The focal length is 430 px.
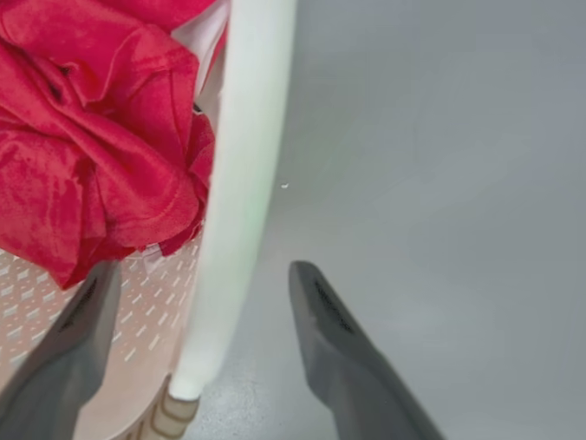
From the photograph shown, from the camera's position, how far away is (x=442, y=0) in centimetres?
24.4

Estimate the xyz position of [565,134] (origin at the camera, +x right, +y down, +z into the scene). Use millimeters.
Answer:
(143, -45, 266)

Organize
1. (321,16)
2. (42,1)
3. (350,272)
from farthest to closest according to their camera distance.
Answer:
(350,272), (321,16), (42,1)

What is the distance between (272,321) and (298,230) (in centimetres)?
6.7

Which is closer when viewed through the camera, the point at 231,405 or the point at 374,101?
the point at 374,101

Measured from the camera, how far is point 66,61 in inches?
7.74

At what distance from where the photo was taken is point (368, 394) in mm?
78

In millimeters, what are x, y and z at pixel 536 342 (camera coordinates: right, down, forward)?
(149, 77, 300)

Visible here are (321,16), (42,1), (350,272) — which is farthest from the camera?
(350,272)

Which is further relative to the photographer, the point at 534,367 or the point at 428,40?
the point at 534,367

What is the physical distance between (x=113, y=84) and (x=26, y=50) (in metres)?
0.044

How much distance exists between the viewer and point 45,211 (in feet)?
0.685

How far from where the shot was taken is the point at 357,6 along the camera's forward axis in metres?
0.242

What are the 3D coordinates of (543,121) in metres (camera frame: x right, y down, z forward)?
(0.131, -0.052, 0.264)

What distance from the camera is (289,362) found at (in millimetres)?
303

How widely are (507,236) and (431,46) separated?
0.117m

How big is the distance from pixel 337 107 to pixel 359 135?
0.81 inches

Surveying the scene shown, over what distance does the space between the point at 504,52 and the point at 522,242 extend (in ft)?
0.349

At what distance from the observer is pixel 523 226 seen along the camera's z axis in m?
0.279

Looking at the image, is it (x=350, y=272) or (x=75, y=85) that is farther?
(x=350, y=272)

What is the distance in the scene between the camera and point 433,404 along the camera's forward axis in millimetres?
311

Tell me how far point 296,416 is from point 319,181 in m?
0.174

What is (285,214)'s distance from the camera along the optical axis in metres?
0.274
